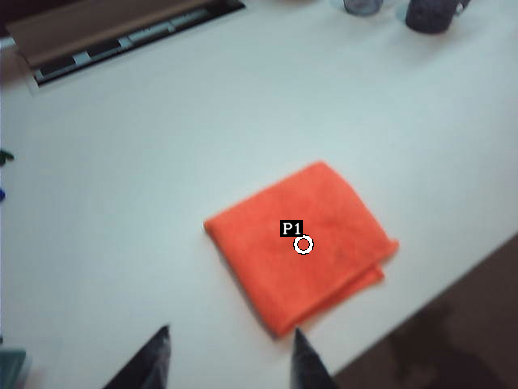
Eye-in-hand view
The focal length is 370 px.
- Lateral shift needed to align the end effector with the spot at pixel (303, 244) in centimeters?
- Right: 4.6 cm.
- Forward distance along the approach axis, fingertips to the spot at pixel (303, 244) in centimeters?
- 23.9 cm.
